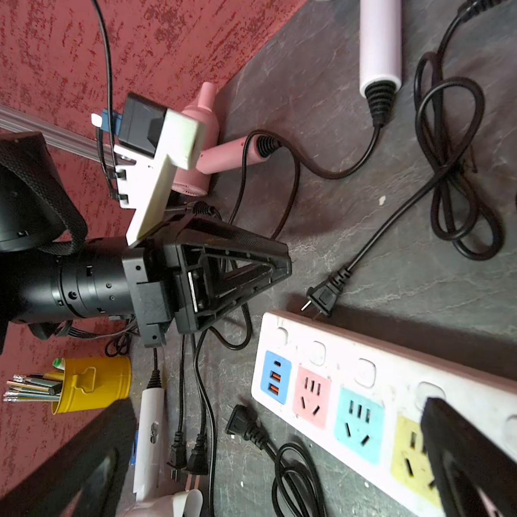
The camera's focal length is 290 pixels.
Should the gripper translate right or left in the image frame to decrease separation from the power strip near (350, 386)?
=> Right.
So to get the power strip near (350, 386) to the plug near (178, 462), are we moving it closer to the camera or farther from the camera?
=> Farther.
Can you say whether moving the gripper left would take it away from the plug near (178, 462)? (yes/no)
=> No.
